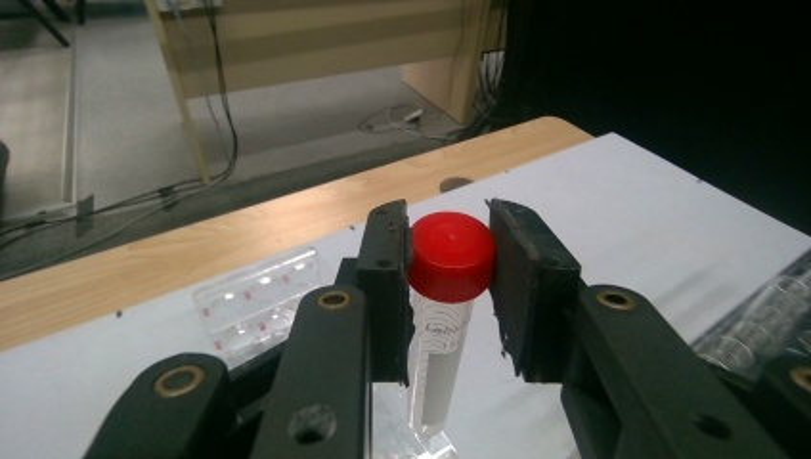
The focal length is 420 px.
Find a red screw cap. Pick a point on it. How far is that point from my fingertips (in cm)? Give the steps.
Where the fingertips would meet: pixel (442, 236), depth: about 11.2 cm
Red screw cap: pixel (454, 243), depth: about 9.0 cm
Ahead = object depth - fingertip depth = 9.0 - 11.2 = -2.2 cm
Right of the fingertips: about 0.1 cm
Down from the fingertips: about 0.1 cm
Total distance = sqrt(ahead^2 + right^2 + down^2) = sqrt((-2.2)^2 + 0.1^2 + 0.1^2) = 2.2 cm
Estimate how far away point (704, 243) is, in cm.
40.6
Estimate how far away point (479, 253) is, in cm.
8.8
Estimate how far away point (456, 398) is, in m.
0.277
